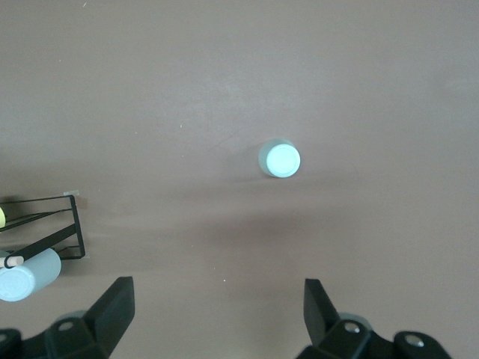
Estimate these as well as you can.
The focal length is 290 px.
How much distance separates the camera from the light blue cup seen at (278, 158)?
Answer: Maybe 48.1 centimetres.
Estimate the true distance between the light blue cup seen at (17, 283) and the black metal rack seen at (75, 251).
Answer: I get 14.3 centimetres.
